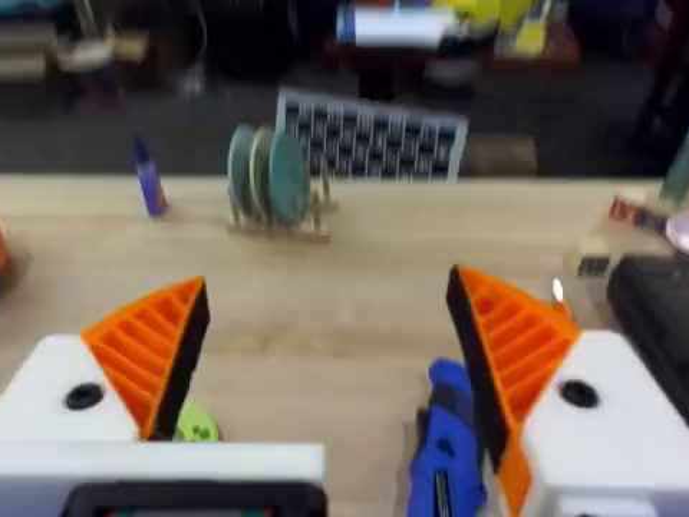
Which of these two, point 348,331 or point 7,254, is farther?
point 7,254

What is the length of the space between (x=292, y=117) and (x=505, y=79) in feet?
6.498

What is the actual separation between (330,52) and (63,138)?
6.775ft

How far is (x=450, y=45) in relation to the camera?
1403 mm

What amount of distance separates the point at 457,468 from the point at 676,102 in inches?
98.65

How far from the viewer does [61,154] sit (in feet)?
8.913

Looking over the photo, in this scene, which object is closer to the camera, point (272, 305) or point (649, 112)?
point (272, 305)

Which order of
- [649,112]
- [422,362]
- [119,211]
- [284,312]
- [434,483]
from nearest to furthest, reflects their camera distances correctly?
[434,483] → [422,362] → [284,312] → [119,211] → [649,112]

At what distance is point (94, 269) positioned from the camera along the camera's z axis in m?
0.603

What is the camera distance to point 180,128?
291.6cm

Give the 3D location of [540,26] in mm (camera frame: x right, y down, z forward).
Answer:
(536, -638, 1459)

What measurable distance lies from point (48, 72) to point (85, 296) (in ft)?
10.027

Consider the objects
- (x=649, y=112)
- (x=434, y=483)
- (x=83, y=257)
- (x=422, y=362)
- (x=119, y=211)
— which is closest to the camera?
(x=434, y=483)

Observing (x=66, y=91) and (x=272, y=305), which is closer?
(x=272, y=305)

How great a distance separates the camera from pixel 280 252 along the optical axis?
24.71 inches

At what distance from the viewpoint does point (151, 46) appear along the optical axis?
318.8 cm

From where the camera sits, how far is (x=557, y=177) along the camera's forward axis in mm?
2409

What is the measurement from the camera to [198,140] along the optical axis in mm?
2811

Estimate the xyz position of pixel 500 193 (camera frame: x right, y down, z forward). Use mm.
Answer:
(210, -89, 722)

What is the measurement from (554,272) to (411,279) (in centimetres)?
16.3

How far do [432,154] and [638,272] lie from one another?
1.164 m

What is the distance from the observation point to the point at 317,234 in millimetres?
629

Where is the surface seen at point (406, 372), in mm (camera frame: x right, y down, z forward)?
(58, 107, 498)
